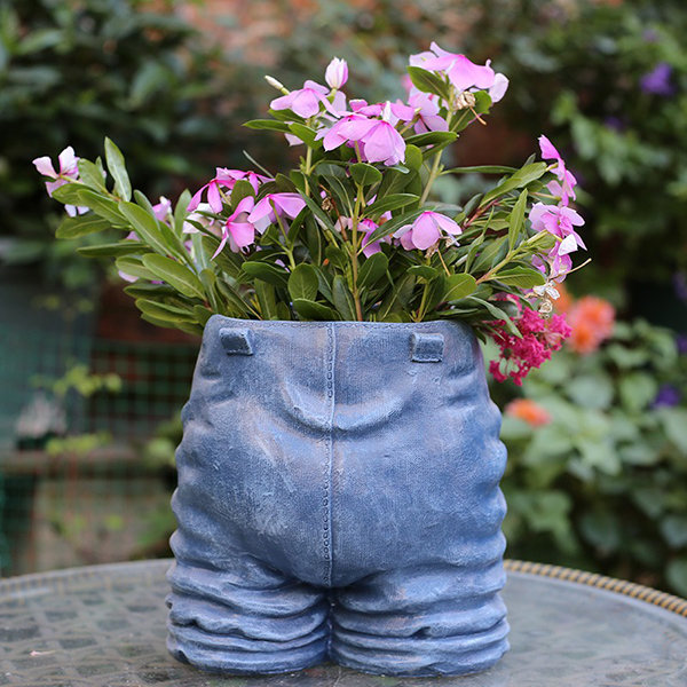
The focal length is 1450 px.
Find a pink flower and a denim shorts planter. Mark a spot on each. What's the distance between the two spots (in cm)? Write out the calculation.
Pink flower: at (459, 70), depth ≈ 77.2 cm
Denim shorts planter: at (339, 500), depth ≈ 74.2 cm
Gap across the image ≈ 23.6 cm
Depth gap = 77.2 − 74.2 = 3.0 cm
Total distance = √(gap across the image² + depth gap²) = √(23.6² + 3.0²) = 23.8 cm
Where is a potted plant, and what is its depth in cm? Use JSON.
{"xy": [342, 374], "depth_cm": 75.0}
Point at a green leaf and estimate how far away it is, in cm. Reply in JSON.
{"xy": [481, 170], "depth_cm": 80.1}
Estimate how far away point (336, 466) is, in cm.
74.3
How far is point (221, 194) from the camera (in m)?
0.780
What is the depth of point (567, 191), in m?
0.789
